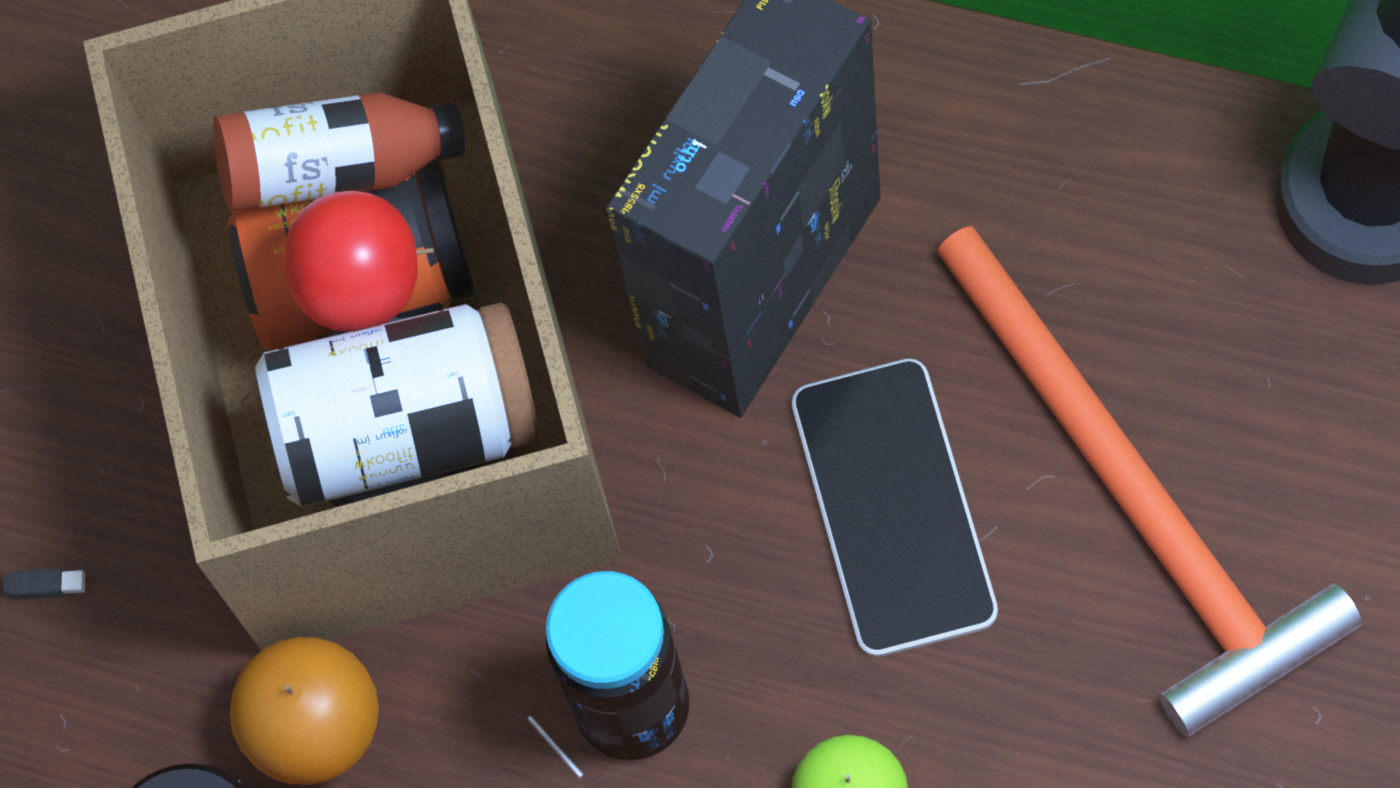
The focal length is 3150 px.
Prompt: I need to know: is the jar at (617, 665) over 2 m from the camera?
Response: no

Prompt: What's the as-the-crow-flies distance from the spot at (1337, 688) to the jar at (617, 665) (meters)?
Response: roughly 0.40 m

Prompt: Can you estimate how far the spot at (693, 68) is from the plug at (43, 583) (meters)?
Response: roughly 0.47 m

